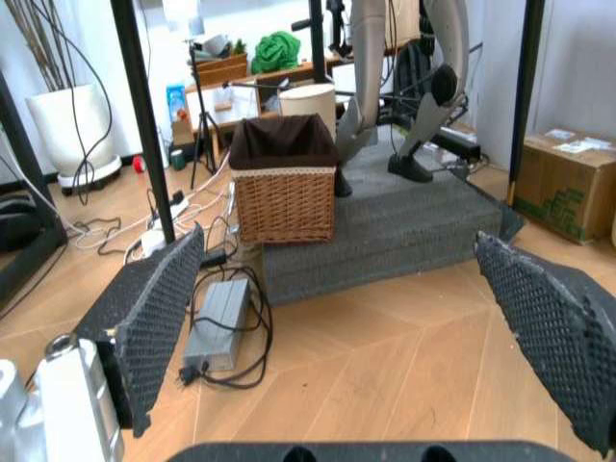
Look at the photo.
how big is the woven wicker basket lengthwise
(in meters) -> 0.288
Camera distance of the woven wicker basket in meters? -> 0.937
